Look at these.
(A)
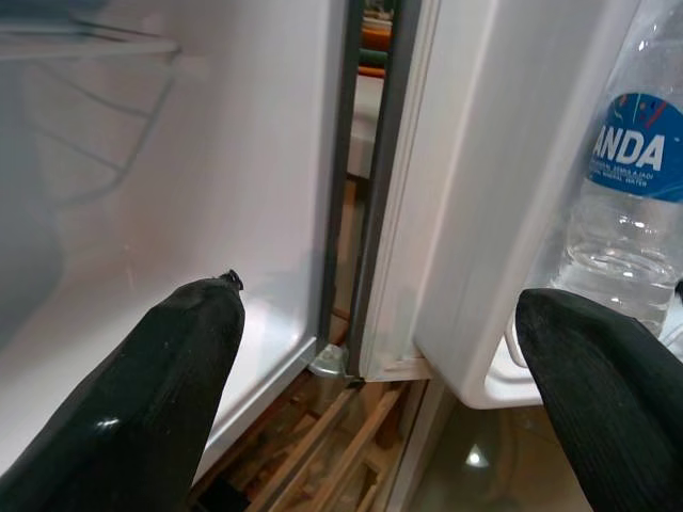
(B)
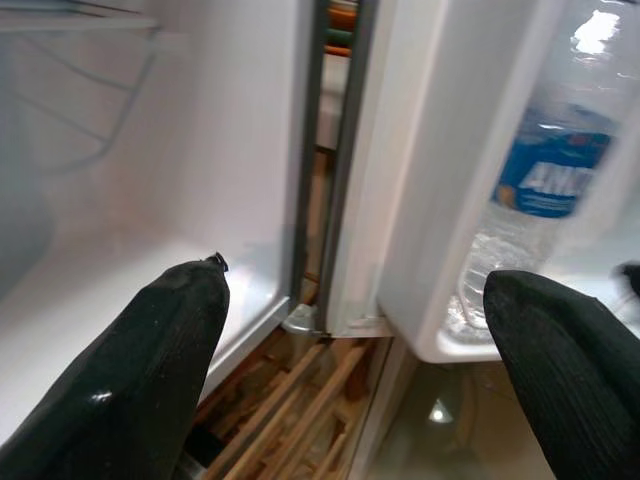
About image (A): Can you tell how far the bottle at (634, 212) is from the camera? About 0.22 m.
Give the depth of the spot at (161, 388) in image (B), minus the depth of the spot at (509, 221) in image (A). -0.14 m.
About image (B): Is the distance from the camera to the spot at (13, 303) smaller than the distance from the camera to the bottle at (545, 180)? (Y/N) N.
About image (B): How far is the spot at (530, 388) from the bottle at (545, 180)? About 0.18 m.
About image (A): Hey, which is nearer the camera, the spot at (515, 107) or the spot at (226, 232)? The spot at (515, 107).
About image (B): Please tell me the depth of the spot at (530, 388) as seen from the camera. About 0.08 m.
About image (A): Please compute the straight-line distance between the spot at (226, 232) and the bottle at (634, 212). About 0.25 m.
